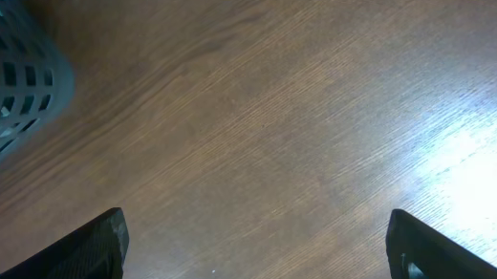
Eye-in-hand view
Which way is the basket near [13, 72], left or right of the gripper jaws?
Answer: Left for the basket.
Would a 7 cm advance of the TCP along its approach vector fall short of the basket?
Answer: yes
